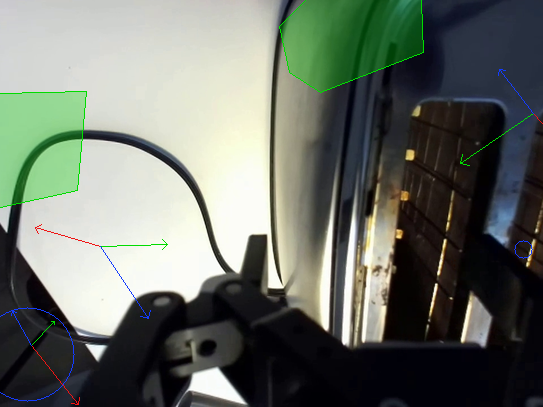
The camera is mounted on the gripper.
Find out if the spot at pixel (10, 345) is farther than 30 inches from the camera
Yes

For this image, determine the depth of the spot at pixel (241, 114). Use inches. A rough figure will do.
Around 13 inches

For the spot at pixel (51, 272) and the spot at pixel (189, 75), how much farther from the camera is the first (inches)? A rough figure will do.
Around 2 inches

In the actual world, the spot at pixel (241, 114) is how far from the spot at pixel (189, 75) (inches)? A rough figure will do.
Around 2 inches

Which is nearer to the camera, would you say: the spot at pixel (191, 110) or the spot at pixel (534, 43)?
The spot at pixel (534, 43)

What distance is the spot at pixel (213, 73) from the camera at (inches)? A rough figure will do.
Around 12 inches

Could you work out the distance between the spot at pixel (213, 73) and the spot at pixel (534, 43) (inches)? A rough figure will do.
Around 9 inches

